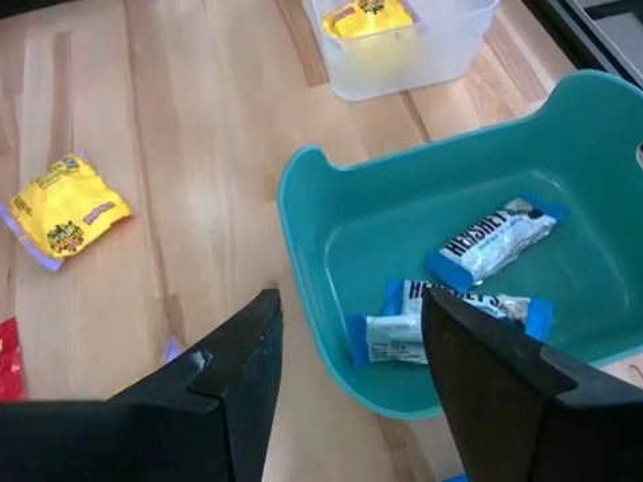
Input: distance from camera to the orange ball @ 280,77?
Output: I can't spot any orange ball.
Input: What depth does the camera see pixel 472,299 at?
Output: approximately 24.3 cm
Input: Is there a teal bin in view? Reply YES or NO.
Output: YES
